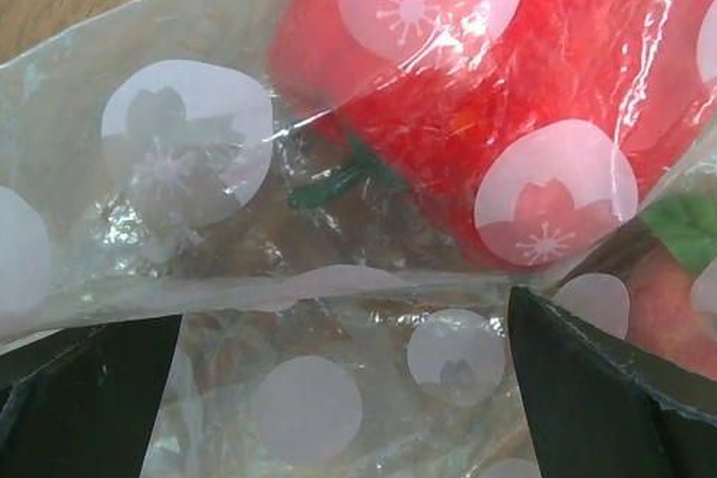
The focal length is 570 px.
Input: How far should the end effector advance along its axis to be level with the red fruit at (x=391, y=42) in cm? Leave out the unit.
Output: 1.0
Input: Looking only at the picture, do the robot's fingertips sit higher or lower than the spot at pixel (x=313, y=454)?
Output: higher
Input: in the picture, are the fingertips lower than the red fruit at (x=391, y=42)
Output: yes
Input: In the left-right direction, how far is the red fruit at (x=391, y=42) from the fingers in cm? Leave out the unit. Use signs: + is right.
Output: +1.1
